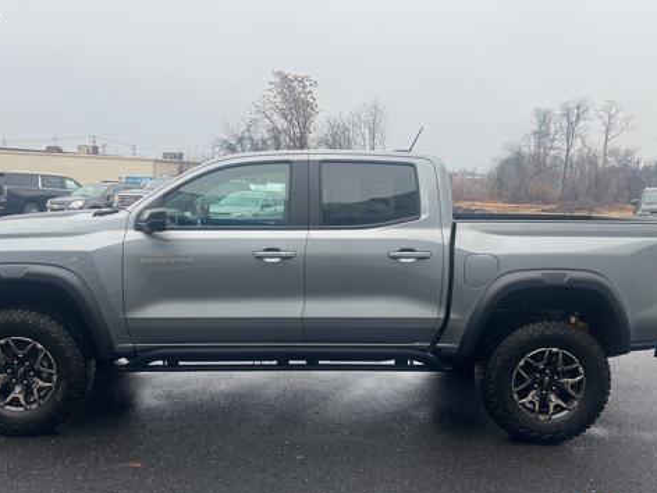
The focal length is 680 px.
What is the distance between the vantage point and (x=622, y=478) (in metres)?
4.01

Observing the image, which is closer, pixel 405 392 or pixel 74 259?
pixel 74 259

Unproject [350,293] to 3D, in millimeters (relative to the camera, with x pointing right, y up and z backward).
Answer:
(142, -309, -4468)

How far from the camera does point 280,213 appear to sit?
457 centimetres

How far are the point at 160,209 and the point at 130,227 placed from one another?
0.89ft

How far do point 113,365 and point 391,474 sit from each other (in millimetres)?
2112

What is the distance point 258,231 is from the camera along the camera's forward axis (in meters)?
4.49

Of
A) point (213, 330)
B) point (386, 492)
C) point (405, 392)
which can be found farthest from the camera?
point (405, 392)

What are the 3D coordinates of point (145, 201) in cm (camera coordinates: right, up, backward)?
(-123, 30, -453)

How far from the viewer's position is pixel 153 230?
4.36 m

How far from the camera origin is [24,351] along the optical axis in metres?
4.43

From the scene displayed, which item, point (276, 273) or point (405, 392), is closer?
point (276, 273)

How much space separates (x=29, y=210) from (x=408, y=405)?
74.2ft

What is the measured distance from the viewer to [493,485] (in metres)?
3.90

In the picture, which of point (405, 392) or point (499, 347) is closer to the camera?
point (499, 347)

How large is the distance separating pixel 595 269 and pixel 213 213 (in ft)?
8.37

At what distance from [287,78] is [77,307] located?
33.6 meters

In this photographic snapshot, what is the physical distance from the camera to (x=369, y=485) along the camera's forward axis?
3.86 m

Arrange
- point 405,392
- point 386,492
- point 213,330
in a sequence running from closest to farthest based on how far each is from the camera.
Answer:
point 386,492 < point 213,330 < point 405,392

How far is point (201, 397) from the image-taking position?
5.45 m

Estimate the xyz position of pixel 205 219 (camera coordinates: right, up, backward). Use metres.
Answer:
(-0.83, 0.18, -4.56)

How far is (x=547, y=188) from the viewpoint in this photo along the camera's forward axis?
54.8 meters

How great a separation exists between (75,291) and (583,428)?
3468 mm
